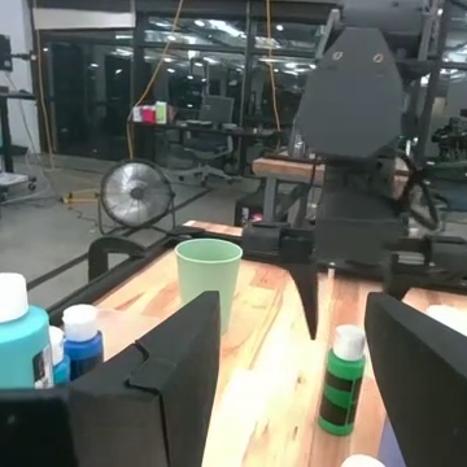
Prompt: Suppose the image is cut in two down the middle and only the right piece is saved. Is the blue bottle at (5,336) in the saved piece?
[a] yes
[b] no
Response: b

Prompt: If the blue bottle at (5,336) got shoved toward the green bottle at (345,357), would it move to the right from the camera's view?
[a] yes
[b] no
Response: a

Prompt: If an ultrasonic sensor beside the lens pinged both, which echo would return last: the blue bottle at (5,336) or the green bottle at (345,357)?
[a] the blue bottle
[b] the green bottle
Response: b

